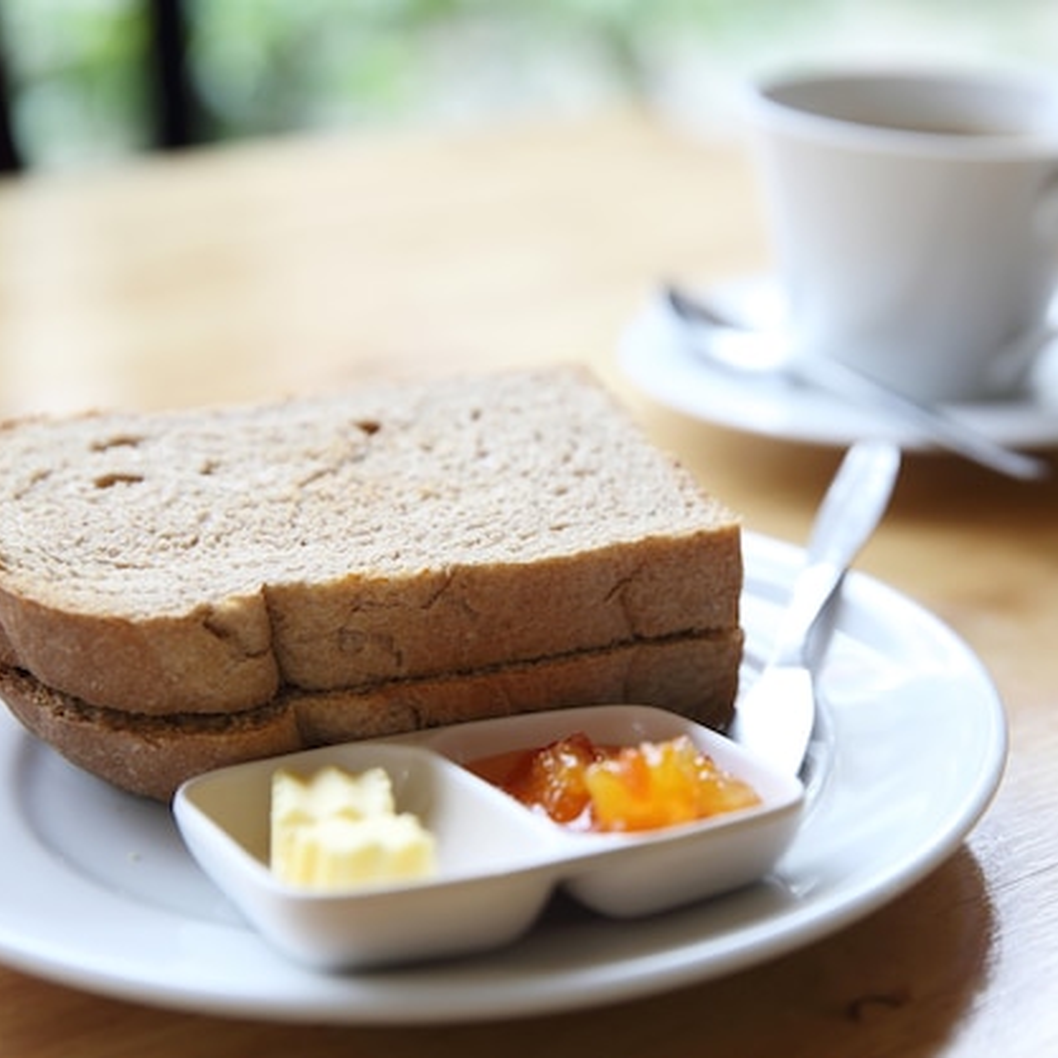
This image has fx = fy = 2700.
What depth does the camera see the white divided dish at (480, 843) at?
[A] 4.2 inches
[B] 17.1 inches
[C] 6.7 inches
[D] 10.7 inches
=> [B]
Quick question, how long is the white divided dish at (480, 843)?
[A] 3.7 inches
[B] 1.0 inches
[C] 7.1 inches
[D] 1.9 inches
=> [A]
